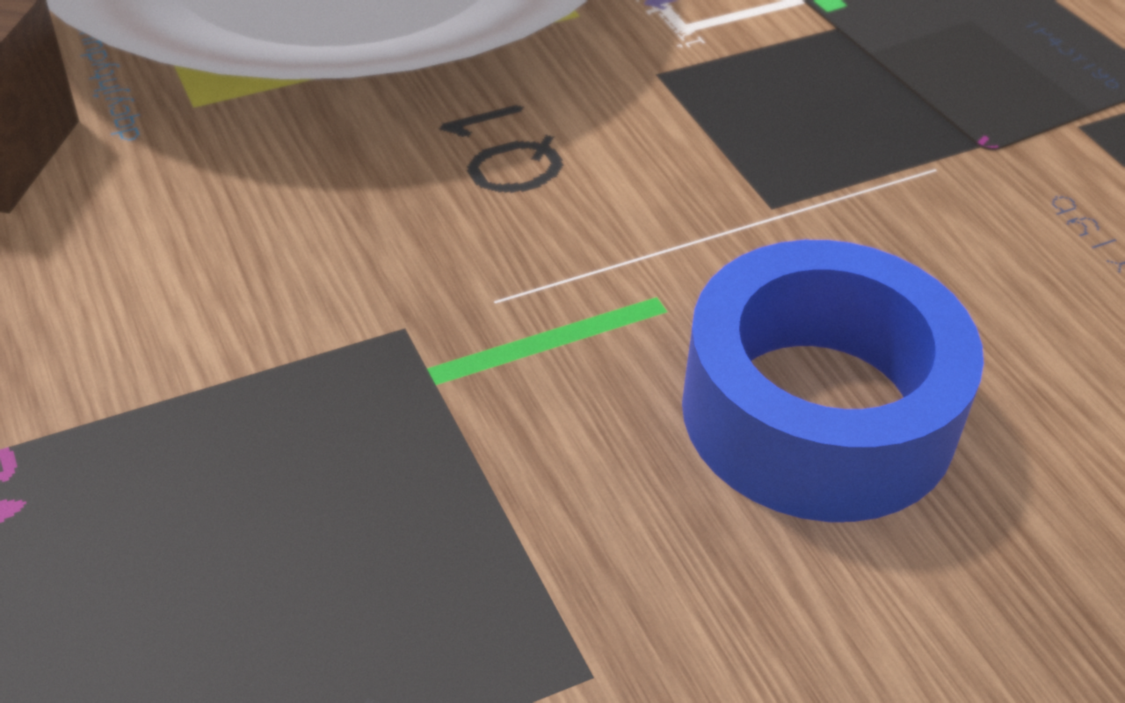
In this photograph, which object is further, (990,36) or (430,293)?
(990,36)

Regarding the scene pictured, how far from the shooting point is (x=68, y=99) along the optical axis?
0.940 ft

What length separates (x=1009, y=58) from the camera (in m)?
0.317

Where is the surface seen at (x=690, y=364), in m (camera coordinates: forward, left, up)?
(0.231, -0.021, -0.002)

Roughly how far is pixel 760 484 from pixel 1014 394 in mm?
55

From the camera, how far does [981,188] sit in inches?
11.23

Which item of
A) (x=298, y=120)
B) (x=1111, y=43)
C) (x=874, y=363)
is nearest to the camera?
(x=874, y=363)

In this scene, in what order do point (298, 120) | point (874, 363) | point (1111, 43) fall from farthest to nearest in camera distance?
point (1111, 43)
point (298, 120)
point (874, 363)

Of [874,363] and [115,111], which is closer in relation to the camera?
[874,363]

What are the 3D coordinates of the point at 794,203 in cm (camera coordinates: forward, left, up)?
(28.0, -4.7, 3.0)

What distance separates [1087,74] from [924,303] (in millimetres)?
112

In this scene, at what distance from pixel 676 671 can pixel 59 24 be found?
0.211 m

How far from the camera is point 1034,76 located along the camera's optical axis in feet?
1.023

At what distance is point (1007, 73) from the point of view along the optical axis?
0.312 m

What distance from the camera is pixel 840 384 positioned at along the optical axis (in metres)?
0.246

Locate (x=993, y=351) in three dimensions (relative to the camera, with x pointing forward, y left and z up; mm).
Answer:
(253, -78, 0)

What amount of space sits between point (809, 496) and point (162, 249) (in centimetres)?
13.1

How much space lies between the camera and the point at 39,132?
27.7cm

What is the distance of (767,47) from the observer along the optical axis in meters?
0.318

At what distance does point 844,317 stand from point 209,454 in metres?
0.112

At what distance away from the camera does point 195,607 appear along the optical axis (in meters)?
0.211

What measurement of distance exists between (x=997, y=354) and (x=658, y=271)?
2.51 inches
